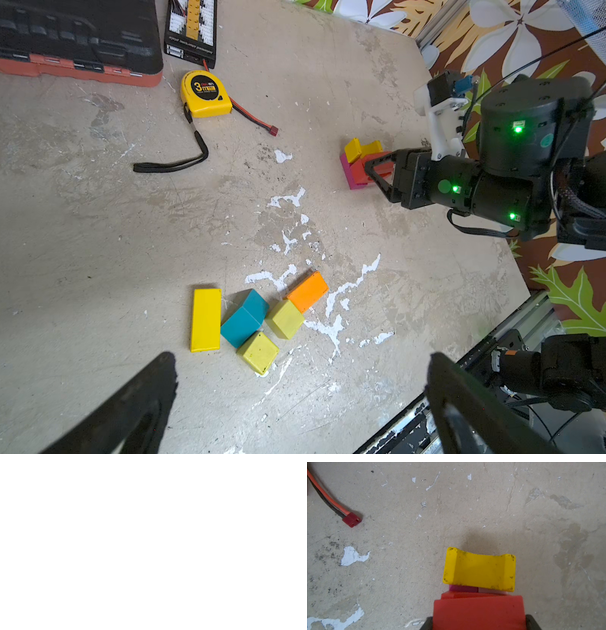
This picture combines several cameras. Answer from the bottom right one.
What's the planar correction from the current tool axis to the red plug at (351, 521)? Round it. Answer: Move 14cm left and 4cm up to align with the red plug at (351, 521).
Could you estimate how far the yellow arch at (479, 569) is from the fingertips of the gripper? Round it. Answer: That's about 4cm.
What distance is the red block at (479, 627) from the camera at? Round it. Answer: 8cm from the camera.
How far off is the red plug at (351, 521) from whoever took this picture? Round it. Answer: The red plug at (351, 521) sits about 15cm away.
